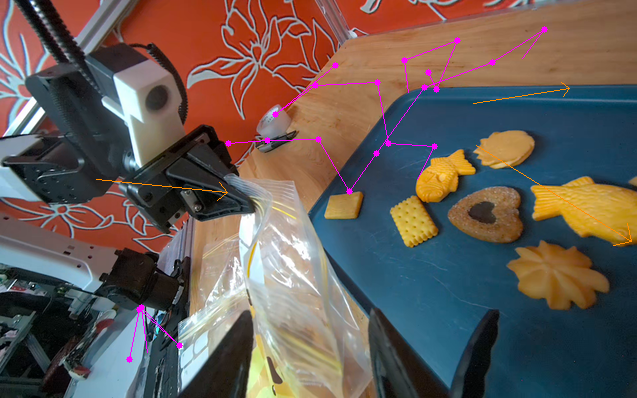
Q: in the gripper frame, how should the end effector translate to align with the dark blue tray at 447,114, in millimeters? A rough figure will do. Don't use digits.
right: one hundred seventy-four millimetres, up: forty-five millimetres
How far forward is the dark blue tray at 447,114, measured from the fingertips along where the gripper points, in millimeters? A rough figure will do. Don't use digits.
two hundred forty millimetres
